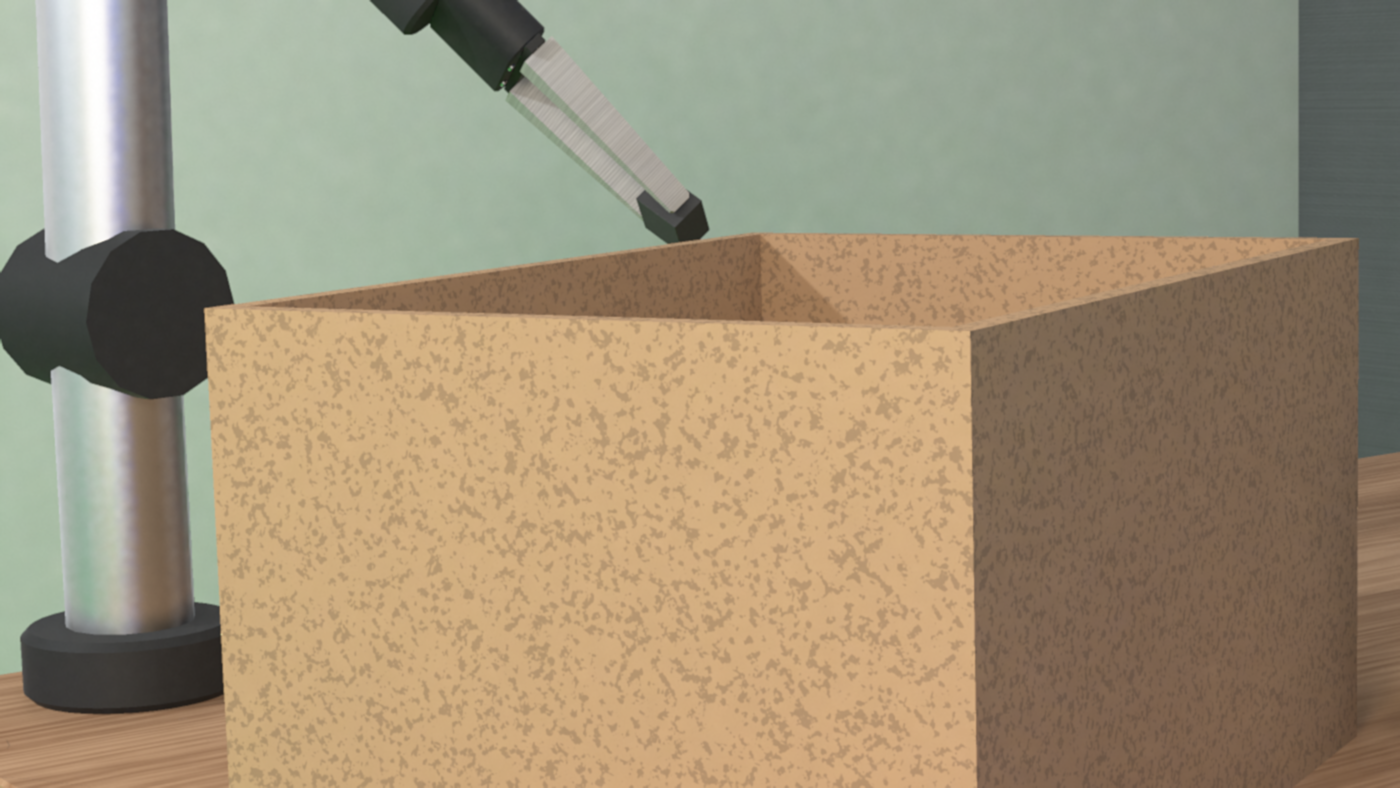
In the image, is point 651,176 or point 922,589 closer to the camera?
point 922,589

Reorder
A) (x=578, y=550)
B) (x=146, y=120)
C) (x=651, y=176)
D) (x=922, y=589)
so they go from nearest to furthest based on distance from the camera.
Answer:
(x=922, y=589) < (x=578, y=550) < (x=146, y=120) < (x=651, y=176)

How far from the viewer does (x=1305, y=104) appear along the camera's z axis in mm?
4858

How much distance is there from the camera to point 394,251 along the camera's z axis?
3909 millimetres

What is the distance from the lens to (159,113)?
1.255 m

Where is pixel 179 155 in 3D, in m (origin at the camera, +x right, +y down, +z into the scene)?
(-0.743, -0.340, 3.716)

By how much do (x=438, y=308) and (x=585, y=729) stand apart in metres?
0.231

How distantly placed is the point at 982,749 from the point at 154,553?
23.09 inches

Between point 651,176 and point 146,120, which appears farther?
point 651,176

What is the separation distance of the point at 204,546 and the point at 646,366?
9.978 feet

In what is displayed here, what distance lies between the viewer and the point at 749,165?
4.233 m

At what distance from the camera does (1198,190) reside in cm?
475.8

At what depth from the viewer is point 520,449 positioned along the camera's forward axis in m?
0.870

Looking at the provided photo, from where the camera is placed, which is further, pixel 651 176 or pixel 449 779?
pixel 651 176

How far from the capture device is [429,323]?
2.895 ft

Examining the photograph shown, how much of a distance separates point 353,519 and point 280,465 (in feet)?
0.118

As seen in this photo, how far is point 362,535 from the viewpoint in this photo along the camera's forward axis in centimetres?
90.8

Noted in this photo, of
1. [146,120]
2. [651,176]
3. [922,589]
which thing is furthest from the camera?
[651,176]

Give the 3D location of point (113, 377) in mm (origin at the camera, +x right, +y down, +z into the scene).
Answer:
(-277, -8, 1230)

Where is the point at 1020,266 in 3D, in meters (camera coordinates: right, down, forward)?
(0.147, -0.058, 1.192)

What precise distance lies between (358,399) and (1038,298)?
0.399 m

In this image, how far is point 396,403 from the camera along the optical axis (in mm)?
894

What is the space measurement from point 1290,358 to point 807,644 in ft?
1.041
